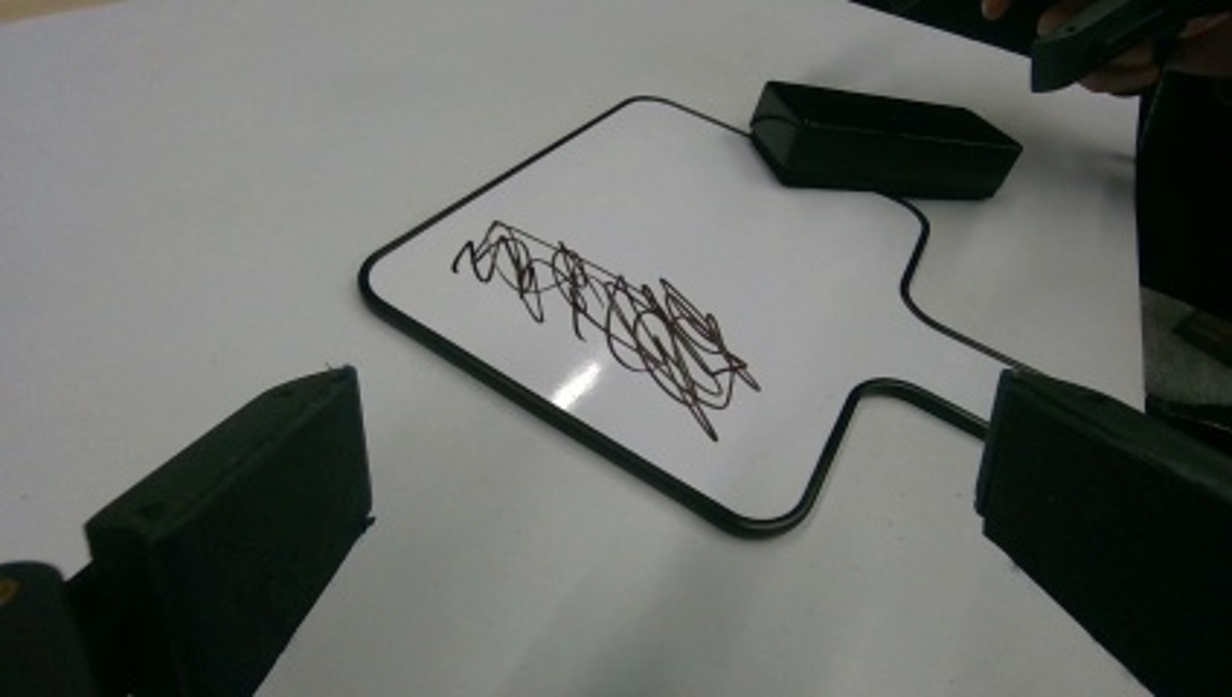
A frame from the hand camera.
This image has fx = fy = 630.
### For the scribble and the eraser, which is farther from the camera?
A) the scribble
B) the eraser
B) the eraser

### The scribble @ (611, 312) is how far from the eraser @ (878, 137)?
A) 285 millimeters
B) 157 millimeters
B) 157 millimeters

